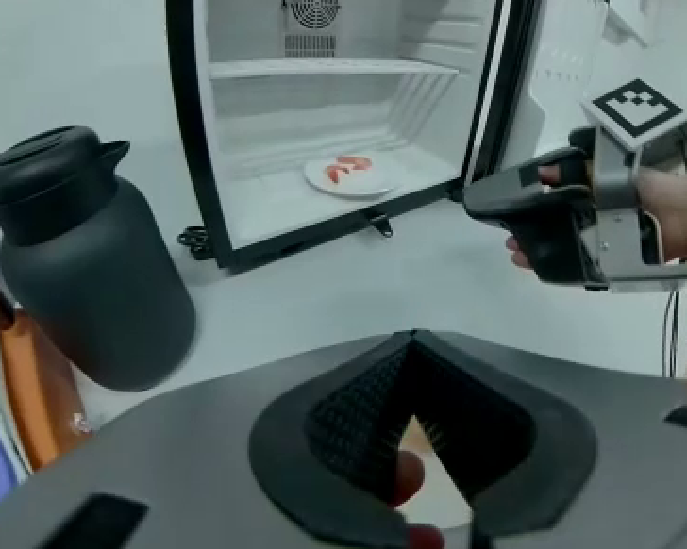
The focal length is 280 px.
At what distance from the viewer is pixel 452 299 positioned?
34.0cm

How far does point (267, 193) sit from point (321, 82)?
0.232m

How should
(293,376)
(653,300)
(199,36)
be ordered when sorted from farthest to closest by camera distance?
1. (653,300)
2. (199,36)
3. (293,376)

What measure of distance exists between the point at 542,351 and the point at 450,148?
1.156ft

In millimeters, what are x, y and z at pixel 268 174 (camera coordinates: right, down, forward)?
(-119, -148, 422)

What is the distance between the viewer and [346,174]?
16.29 inches

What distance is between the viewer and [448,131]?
418 millimetres

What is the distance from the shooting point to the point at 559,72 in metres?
0.351

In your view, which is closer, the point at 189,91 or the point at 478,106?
the point at 189,91

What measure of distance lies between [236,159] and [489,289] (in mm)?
437

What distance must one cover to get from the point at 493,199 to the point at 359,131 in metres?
0.405

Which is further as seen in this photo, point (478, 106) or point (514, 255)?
point (478, 106)

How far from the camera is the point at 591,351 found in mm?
267

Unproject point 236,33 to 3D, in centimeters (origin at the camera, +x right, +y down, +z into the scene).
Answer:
(-17.5, -33.1, 31.5)

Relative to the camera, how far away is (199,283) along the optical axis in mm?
364

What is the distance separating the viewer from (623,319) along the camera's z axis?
0.933ft

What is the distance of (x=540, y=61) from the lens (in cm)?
30.3

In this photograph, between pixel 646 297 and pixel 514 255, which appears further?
pixel 646 297

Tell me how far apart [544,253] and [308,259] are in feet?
0.943

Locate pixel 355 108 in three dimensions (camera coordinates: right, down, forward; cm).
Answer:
(1.4, -31.8, 49.0)

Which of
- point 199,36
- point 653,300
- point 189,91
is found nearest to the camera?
point 199,36

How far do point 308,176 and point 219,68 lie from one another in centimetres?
19.0

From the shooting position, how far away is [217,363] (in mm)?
297
